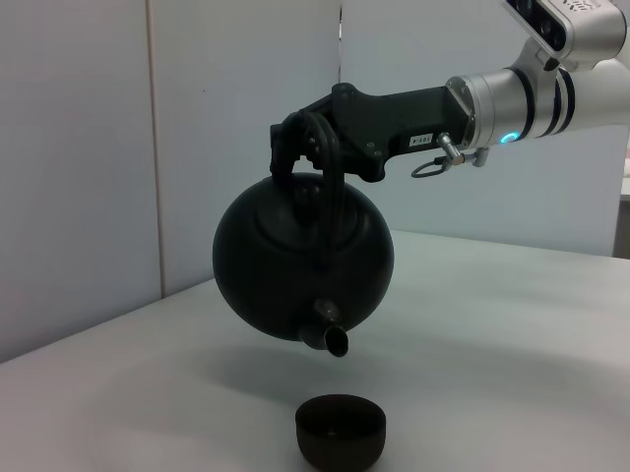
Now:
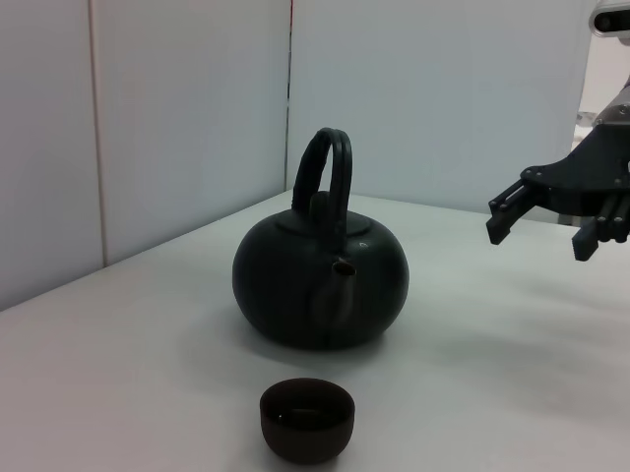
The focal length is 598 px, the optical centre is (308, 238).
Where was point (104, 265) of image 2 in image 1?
[162, 296]
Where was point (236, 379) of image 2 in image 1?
[277, 399]
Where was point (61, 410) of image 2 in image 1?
[115, 423]
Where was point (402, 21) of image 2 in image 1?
[448, 62]
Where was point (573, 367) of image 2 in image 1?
[618, 394]
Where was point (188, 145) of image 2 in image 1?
[242, 184]
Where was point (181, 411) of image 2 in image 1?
[224, 426]
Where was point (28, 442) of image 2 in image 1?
[83, 450]
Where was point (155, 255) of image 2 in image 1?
[209, 287]
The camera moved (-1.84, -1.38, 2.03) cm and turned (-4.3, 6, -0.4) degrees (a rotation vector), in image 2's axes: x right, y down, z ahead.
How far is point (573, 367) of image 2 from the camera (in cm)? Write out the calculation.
Same point in image 1: (618, 394)
Lens distortion: small
Without the rotation = (618, 394) rotated by (4.3, -6, 0.4) degrees = (537, 343)
Shift in x = 537 - 573 = -36 px
Pixels from centre = 537 - 308 = 229 px
Depth = (focal length * move right - pixels from centre * move ahead) / shift = (598 * (-1.84) - 229 * 2.03) / (-36) = (-1100.32 - 464.87) / (-36) = -1565.19 / (-36) = 43.5 cm
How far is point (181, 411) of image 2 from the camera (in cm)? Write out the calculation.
Same point in image 1: (224, 426)
Lens distortion: small
Without the rotation = (224, 426) rotated by (4.3, -6, 0.4) degrees = (160, 380)
Shift in y = 380 - 411 = -31 px
Pixels from centre = 380 - 238 = 142 px
Depth = (focal length * move down - pixels from centre * move ahead) / shift = (598 * (-1.38) - 142 * 2.03) / (-31) = (-825.24 - 288.26) / (-31) = -1113.5 / (-31) = 35.9 cm
